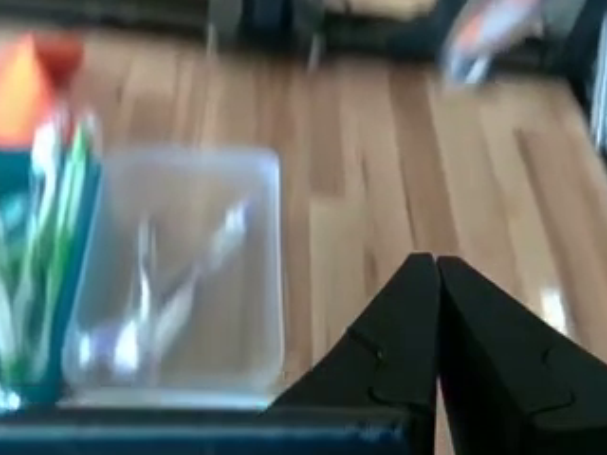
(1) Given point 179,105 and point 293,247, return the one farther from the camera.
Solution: point 179,105
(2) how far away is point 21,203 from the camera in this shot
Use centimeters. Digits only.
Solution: 46.6
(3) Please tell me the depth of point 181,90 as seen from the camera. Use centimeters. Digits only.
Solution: 61.1
